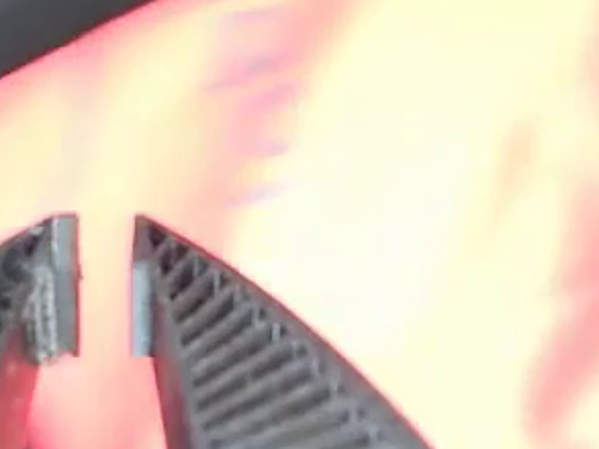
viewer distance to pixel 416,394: 21.2 centimetres
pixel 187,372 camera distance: 10.2 centimetres
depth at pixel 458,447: 21.5 centimetres
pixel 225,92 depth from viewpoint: 19.1 centimetres
